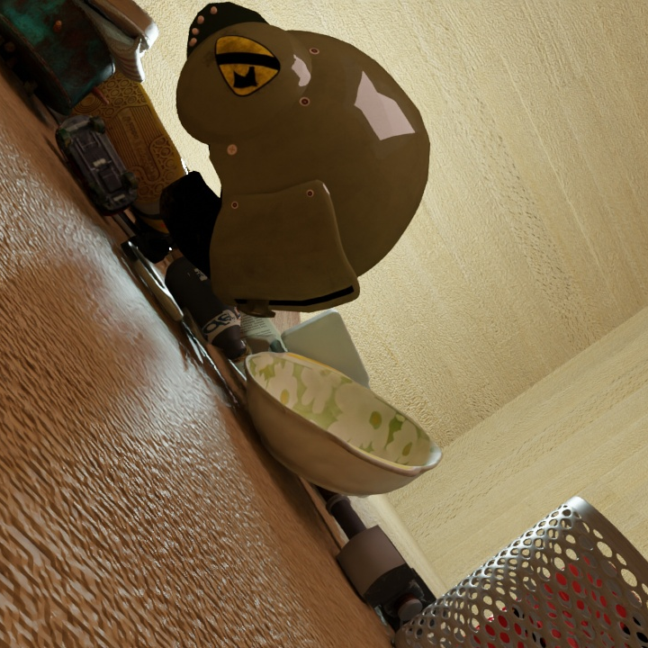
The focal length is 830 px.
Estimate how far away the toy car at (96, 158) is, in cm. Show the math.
Edge pixels: (68, 117), (122, 212)
Real size across the view ≈ 9.4 cm
Apparent size = sqrt((122 - 68)^2 + (212 - 117)^2) = 109 px
Depth = focal length * real size / apparent size = 830 * 9.4 / 109 = 71.6 cm
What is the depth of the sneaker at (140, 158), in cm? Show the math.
Edge pixels: (83, 99), (167, 232)
Real size across the view ≈ 17.1 cm
Apparent size = sqrt((167 - 83)^2 + (232 - 99)^2) = 157 px
Depth = focal length * real size / apparent size = 830 * 17.1 / 157 = 90.4 cm
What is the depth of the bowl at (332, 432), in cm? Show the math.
Edge pixels: (246, 358), (432, 469)
Real size across the view ≈ 18.9 cm
Apparent size = sqrt((432 - 246)^2 + (469 - 358)^2) = 217 px
Depth = focal length * real size / apparent size = 830 * 18.9 / 217 = 72.3 cm
